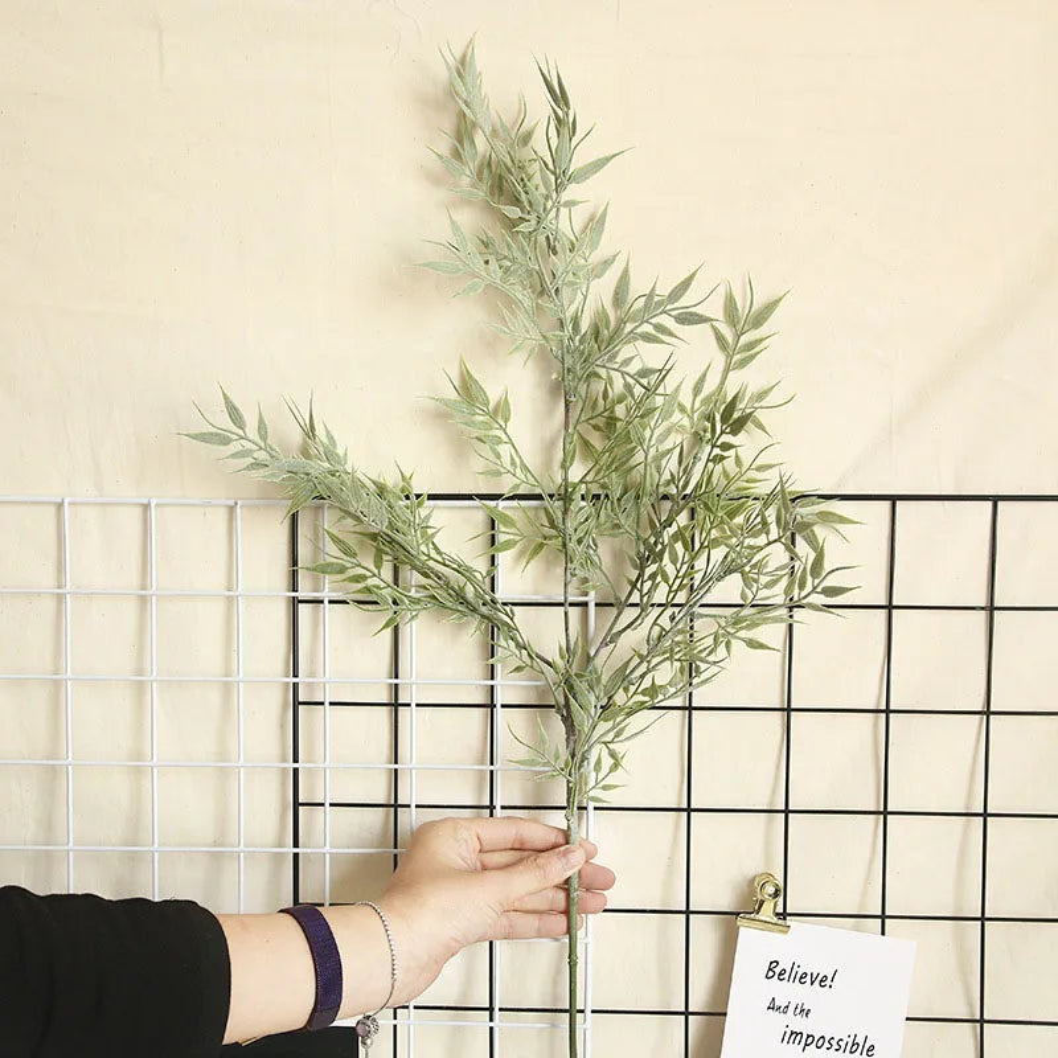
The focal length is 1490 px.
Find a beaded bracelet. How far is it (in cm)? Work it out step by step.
Pixel: (372, 1018)
Opposite edges: (365, 1050), (384, 911)
Apparent span = sqrt((384 - 365)^2 + (1050 - 911)^2) = 140 px
Actual span: about 6.8 cm
Distance = focal length * actual span / apparent span = 1490 * 6.8 / 140 = 72.4 cm
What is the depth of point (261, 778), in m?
0.744
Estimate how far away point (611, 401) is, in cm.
70.4
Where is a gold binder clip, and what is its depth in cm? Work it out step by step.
Pixel: (765, 906)
Opposite edges: (765, 874), (765, 929)
Apparent span = 929 - 874 = 55 px
Actual span: about 2.6 cm
Distance = focal length * actual span / apparent span = 1490 * 2.6 / 55 = 70.4 cm
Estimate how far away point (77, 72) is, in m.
0.726
